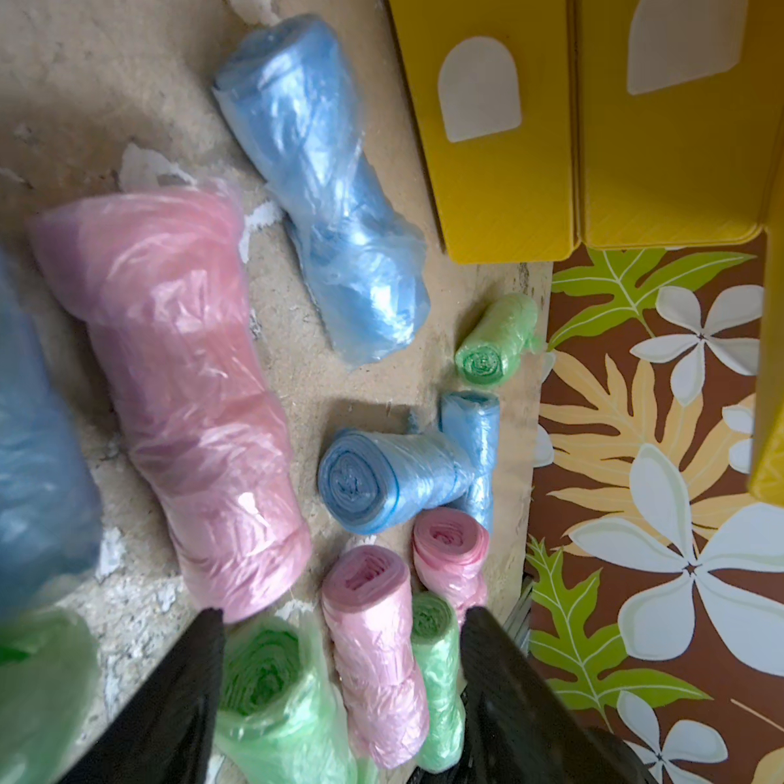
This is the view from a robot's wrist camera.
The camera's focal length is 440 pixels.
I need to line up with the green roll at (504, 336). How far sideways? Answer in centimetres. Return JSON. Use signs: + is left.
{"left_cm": -10.8}
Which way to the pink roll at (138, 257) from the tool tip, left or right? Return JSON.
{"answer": "left"}
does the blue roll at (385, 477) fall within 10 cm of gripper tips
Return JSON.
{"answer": true}
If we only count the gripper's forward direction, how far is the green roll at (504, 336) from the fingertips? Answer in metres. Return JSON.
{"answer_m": 0.225}
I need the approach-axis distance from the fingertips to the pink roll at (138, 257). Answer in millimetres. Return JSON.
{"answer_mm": 25}
